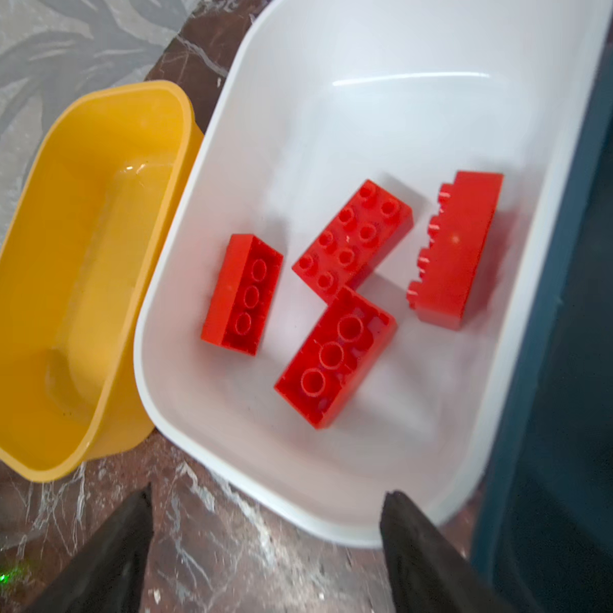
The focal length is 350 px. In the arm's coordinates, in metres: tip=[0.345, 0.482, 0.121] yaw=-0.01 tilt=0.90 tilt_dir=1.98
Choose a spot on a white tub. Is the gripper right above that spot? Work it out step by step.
White tub: at (398, 92)
Where the gripper would land: (326, 479)
Offset right in the image: about 0.054 m
Offset up in the image: about 0.205 m
Image right, in the arm's axes = (cos(yaw), sin(yaw)) = (cos(-0.01), sin(-0.01)) = (1.000, -0.010)
Image up, in the arm's axes = (-sin(yaw), cos(yaw)) = (0.010, 1.000)
Move = offset right * image right + offset up * image up = 0.054 * (1.000, -0.010) + 0.205 * (0.010, 1.000) = (0.056, 0.204) m
New position = tip + move = (0.345, 0.482) + (0.056, 0.204) = (0.401, 0.686) m
Distance to move = sqrt(0.056^2 + 0.204^2) = 0.212 m
Lined up (within 0.02 m)? 0.212 >= 0.02, so no
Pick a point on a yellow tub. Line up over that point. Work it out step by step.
Yellow tub: at (47, 394)
Where the gripper would land: (326, 479)
Offset right in the image: about -0.247 m
Offset up in the image: about 0.050 m
Image right, in the arm's axes = (cos(yaw), sin(yaw)) = (cos(-0.01), sin(-0.01)) = (1.000, -0.010)
Image up, in the arm's axes = (-sin(yaw), cos(yaw)) = (0.010, 1.000)
Move = offset right * image right + offset up * image up = -0.247 * (1.000, -0.010) + 0.050 * (0.010, 1.000) = (-0.246, 0.052) m
New position = tip + move = (0.345, 0.482) + (-0.246, 0.052) = (0.099, 0.534) m
Distance to move = sqrt((-0.246)^2 + 0.052^2) = 0.251 m
Lined up to begin with (within 0.02 m)? 0.251 >= 0.02, so no
